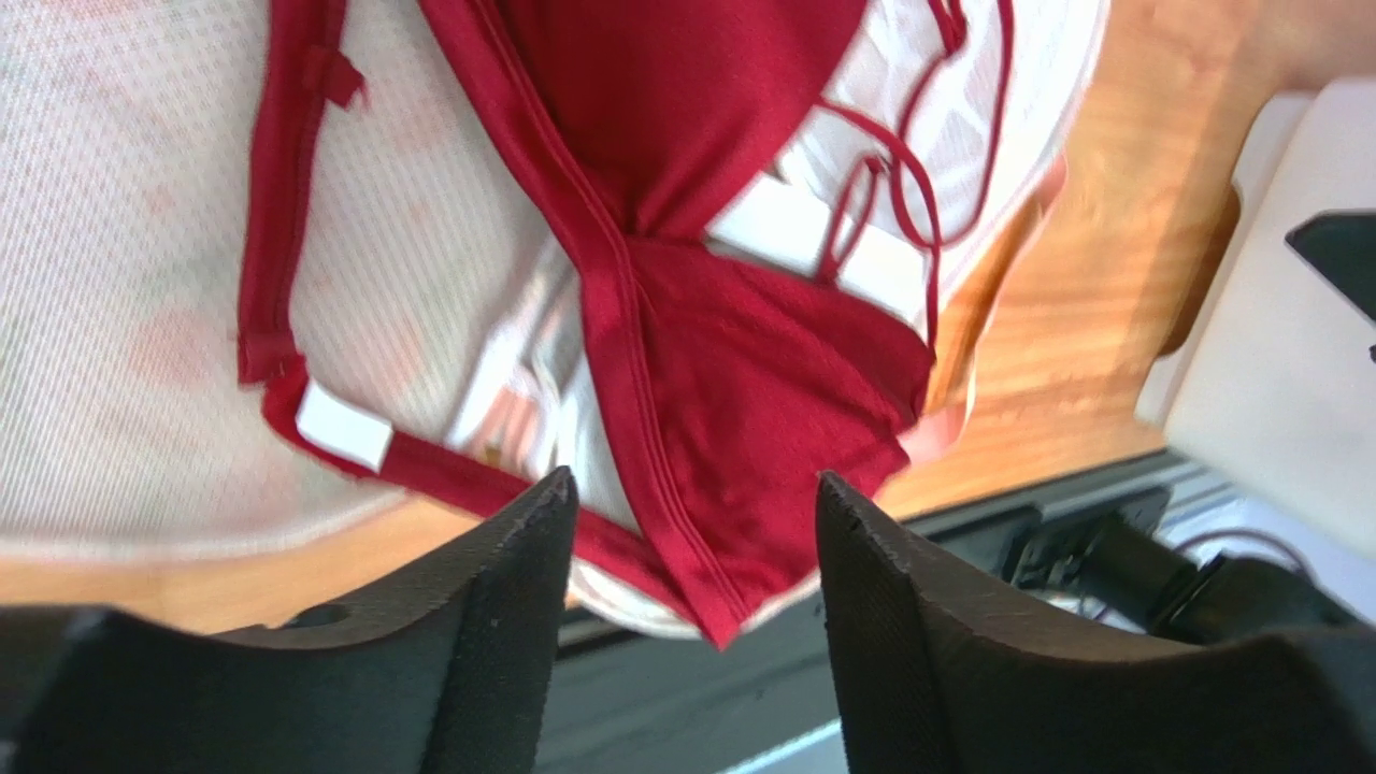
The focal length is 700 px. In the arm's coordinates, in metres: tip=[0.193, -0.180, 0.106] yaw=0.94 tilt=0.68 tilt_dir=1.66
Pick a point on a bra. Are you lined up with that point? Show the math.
Bra: at (727, 355)
Spot straight below the gripper: (553, 351)
Offset right in the picture ~ 0.046 m
Offset up in the picture ~ 0.000 m
Picture right, in the arm's axes = (cos(yaw), sin(yaw)) = (cos(0.94), sin(0.94)) = (0.590, 0.808)
Picture up, in the arm's axes = (-sin(yaw), cos(yaw)) = (-0.808, 0.590)
Move = offset right * picture right + offset up * picture up = 0.046 * (0.590, 0.808) + 0.000 * (-0.808, 0.590) = (0.027, 0.037) m
Target = tip + move = (0.193, -0.180) + (0.027, 0.037) = (0.220, -0.143) m
Distance to move = sqrt(0.027**2 + 0.037**2) = 0.046 m
Lined up (within 0.02 m)? 0.046 >= 0.02, so no
